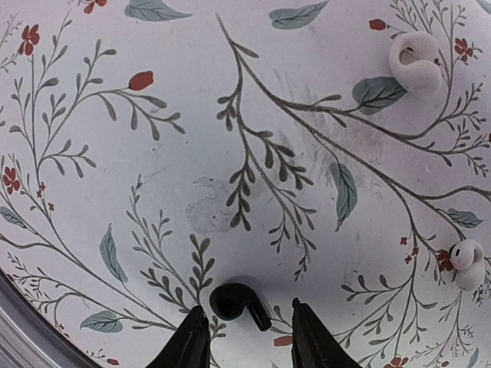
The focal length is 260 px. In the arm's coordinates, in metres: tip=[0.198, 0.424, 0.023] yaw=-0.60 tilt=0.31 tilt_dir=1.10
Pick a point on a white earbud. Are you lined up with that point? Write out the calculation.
White earbud: at (413, 54)
Where the gripper would land: (250, 300)
Error right in the image ≈ 0.069 m
Error up in the image ≈ 0.104 m
Image right, in the arm's axes = (cos(yaw), sin(yaw)) = (cos(-0.60), sin(-0.60)) = (0.825, -0.565)
Image up, in the arm's axes = (-sin(yaw), cos(yaw)) = (0.565, 0.825)
Move = error right * image right + error up * image up = 0.069 * (0.825, -0.565) + 0.104 * (0.565, 0.825) = (0.116, 0.047) m
Goal = tip + move = (0.198, 0.424) + (0.116, 0.047) = (0.314, 0.471) m
Length of the move = sqrt(0.116^2 + 0.047^2) = 0.125 m
Lined up (within 0.02 m)? 0.125 >= 0.02, so no
